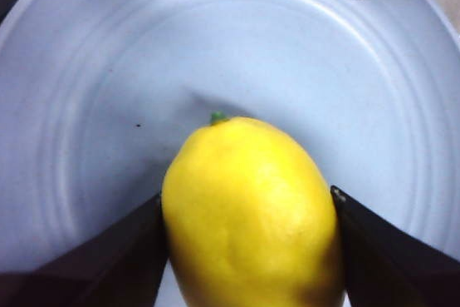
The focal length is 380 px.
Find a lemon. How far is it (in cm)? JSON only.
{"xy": [249, 210], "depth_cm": 10.0}
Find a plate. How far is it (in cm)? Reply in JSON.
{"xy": [163, 25], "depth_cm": 16.8}
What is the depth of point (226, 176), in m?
0.105
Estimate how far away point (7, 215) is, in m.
0.133
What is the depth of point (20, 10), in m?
0.133
